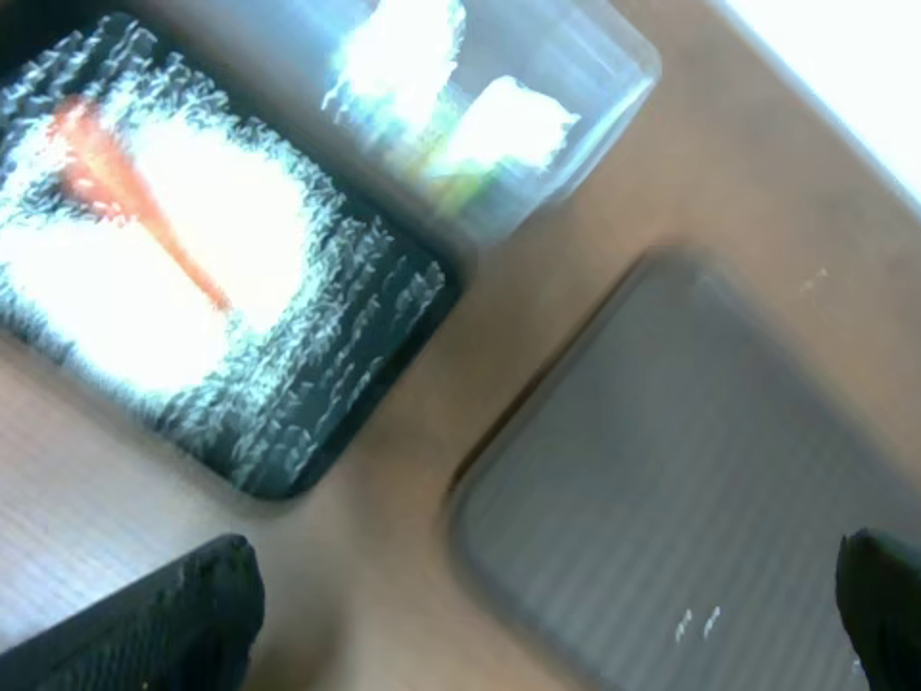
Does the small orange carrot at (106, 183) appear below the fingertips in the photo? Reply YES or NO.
NO.

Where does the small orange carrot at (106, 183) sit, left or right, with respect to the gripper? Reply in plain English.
The side of the gripper that the small orange carrot at (106, 183) is on is the left.

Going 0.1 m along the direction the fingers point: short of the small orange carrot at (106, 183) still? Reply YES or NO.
YES

